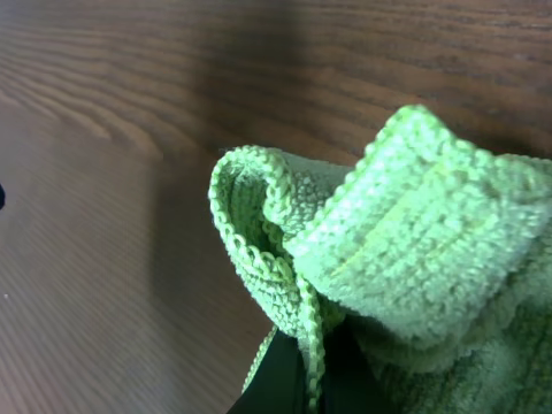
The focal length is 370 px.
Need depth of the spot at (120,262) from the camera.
Relative to the camera, the spot at (120,262) sits at a depth of 22.8 cm.

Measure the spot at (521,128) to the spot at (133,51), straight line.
Straight-line distance, the spot at (521,128) to the spot at (133,51): 25.8 cm.

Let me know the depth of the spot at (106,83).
The camera sees the spot at (106,83) at a depth of 28.7 cm.

